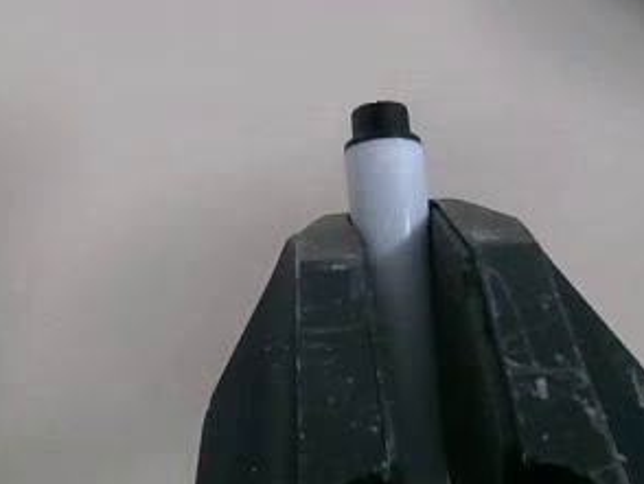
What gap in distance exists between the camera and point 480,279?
0.256ft

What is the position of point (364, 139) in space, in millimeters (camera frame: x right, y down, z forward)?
(5, -12, 97)

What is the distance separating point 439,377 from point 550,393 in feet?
0.07

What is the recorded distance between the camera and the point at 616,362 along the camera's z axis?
7.0cm

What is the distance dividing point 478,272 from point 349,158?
2.5 centimetres

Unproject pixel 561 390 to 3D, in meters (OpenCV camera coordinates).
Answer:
(0.018, 0.011, 0.067)

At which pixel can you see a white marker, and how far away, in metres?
(388, 215), 0.093 metres

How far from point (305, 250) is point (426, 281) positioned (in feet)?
0.05

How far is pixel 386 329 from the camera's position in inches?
3.54

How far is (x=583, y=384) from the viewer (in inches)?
2.68

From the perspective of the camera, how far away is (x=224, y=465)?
0.214 feet

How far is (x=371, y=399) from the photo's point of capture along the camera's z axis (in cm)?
6.7

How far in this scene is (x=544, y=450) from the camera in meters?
0.06

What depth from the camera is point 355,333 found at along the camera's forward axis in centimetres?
7.3

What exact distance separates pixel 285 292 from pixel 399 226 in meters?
0.02
